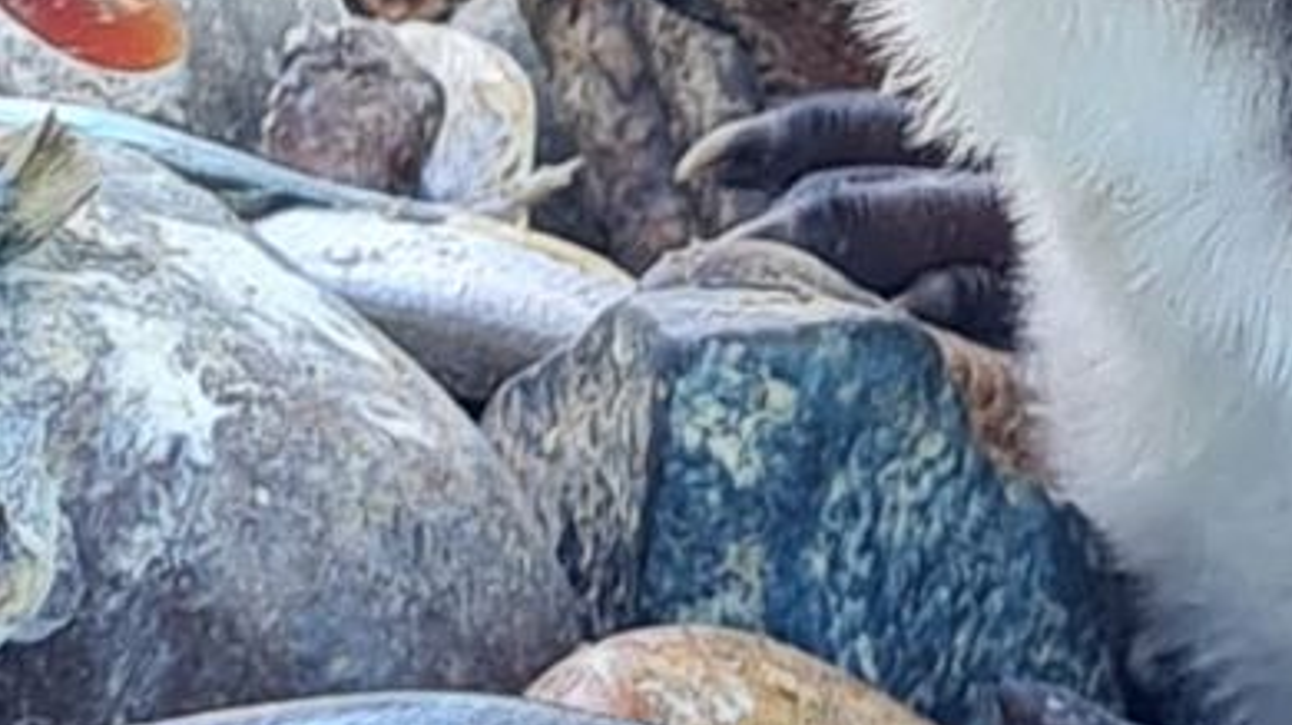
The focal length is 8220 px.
Q1. How much distance lies between the rounded rock at (134,501) and the blue-grey stone at (806,498), point to point, in cm?
A1. 4.3 centimetres

Q2. What's the camera's distance to the rounded rock at (134,501), in cm?
A2. 37.8 centimetres

